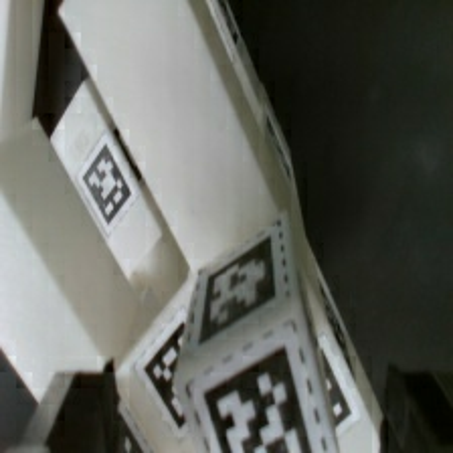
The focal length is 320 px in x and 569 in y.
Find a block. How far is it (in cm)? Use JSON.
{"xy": [249, 377], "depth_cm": 6.6}
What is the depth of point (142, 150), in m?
0.09
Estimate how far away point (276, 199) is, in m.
0.10
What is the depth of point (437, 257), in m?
0.21
